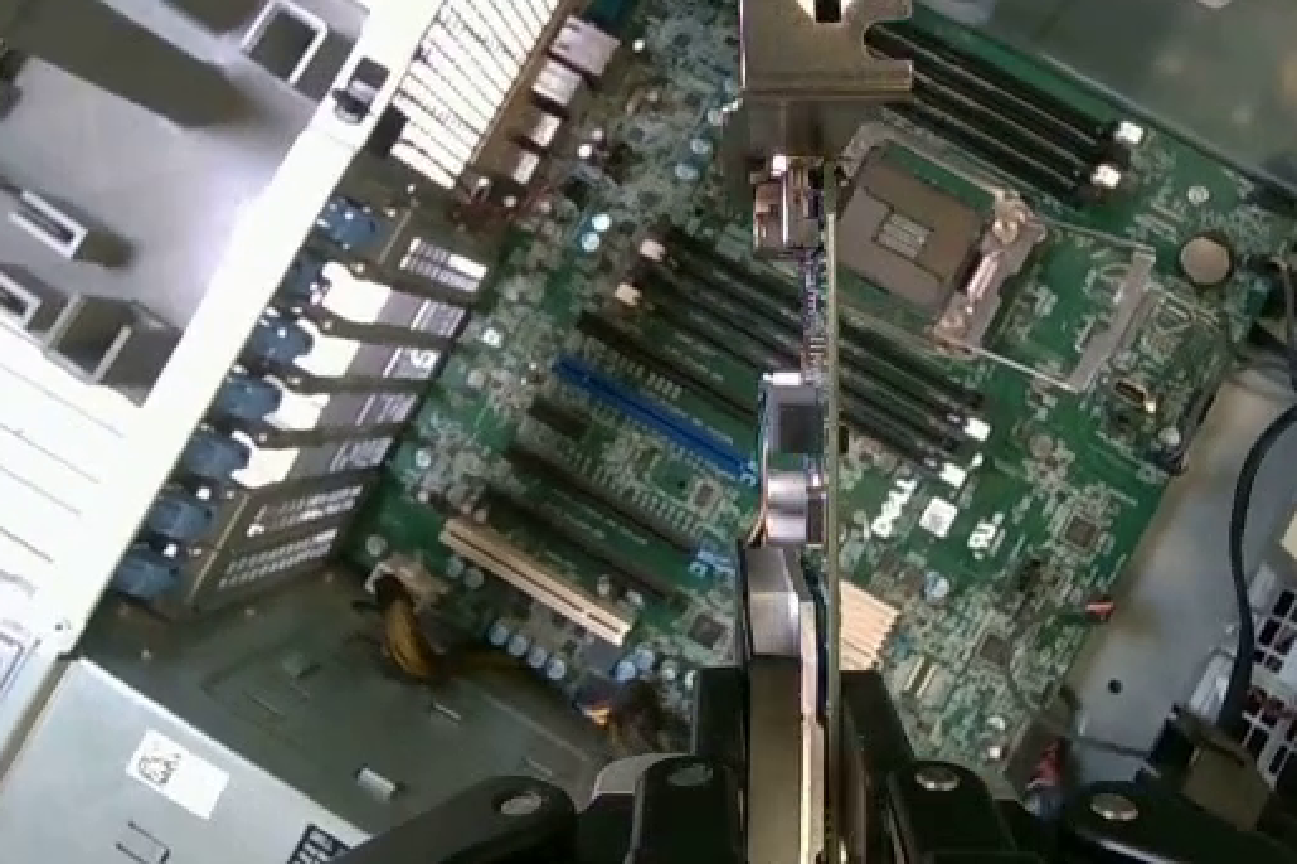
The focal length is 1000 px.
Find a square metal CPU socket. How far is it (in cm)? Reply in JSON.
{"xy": [910, 233], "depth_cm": 41.0}
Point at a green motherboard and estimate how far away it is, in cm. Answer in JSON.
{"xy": [580, 439], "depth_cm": 41.0}
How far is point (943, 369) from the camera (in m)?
0.403
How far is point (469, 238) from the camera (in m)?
0.378
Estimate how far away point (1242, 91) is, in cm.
34.5
